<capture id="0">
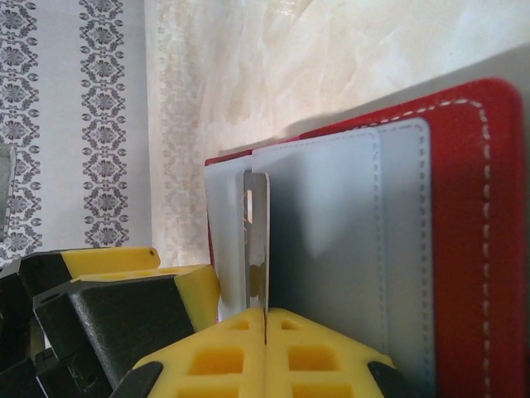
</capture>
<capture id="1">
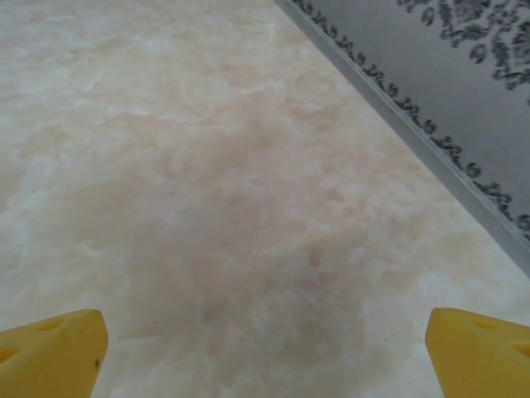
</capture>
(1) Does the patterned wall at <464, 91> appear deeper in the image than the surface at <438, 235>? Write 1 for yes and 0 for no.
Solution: 1
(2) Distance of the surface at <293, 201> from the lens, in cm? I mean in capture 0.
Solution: approx. 10.3 cm
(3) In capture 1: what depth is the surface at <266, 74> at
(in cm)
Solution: approx. 29.6 cm
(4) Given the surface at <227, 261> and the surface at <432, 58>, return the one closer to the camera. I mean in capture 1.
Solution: the surface at <227, 261>
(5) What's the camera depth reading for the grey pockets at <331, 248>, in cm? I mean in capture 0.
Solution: approx. 8.9 cm
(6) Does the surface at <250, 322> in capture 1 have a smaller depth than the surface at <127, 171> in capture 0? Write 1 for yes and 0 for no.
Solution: 1
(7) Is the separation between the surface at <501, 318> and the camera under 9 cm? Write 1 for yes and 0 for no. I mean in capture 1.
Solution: 0
